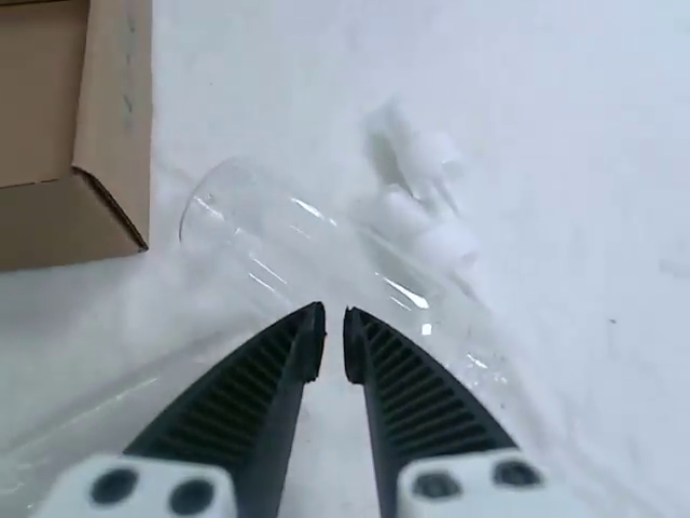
Q1. Find the real distance, not the image one, between the spot at pixel [101, 282] and the spot at pixel [606, 50]. Answer in millimetres. Say it as you would aloud.
A1. Two hundred fifty-nine millimetres.

Q2. The spot at pixel [192, 205] — depth (millimetres)? Say it as you would aloud.
A2. One hundred ninety-seven millimetres.

Q3. Is the spot at pixel [175, 439] more in the foreground than the spot at pixel [409, 307]? (Y/N)
A3. Y.

Q4. Compare the depth of the spot at pixel [371, 52] and the spot at pixel [101, 282]. Which is farther?
A4. The spot at pixel [371, 52].

Q5. Compute the depth of the spot at pixel [606, 50] in camera coordinates. Answer in millimetres. Say it as you would aloud.
A5. Two hundred forty-nine millimetres.

Q6. If you measured straight from the spot at pixel [371, 52] to the spot at pixel [192, 205] with a ruler, what would you get (millimetres)? Say it as you would aloud.
A6. One hundred seventeen millimetres.

Q7. Estimate how far the spot at pixel [175, 439] lies from the spot at pixel [409, 307] in the physical scene. Answer in millimetres. Say it as you would aloud.
A7. One hundred eleven millimetres.

